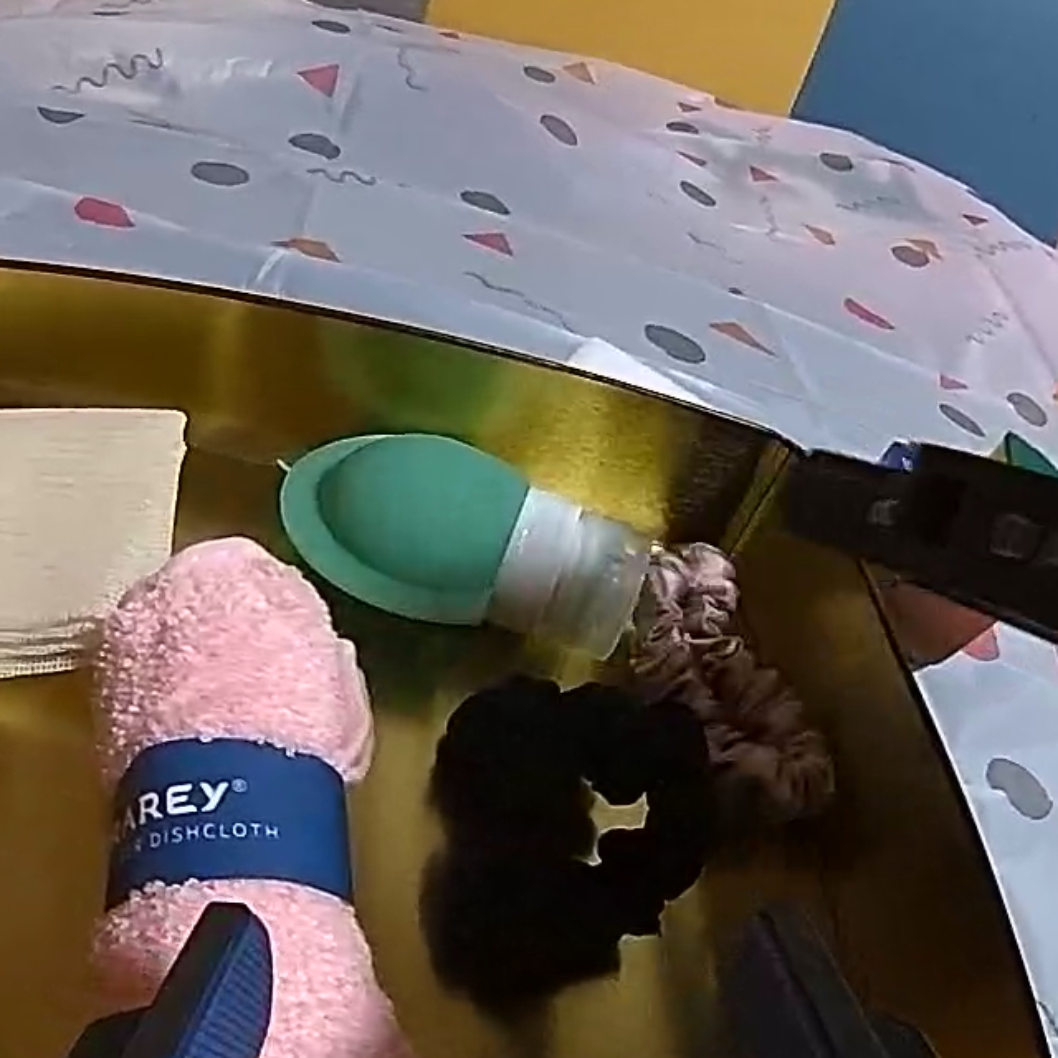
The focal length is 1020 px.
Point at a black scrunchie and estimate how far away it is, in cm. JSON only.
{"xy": [519, 910], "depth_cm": 20.0}
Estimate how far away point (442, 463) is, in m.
0.248
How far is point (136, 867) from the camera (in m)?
0.154
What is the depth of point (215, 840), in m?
0.156
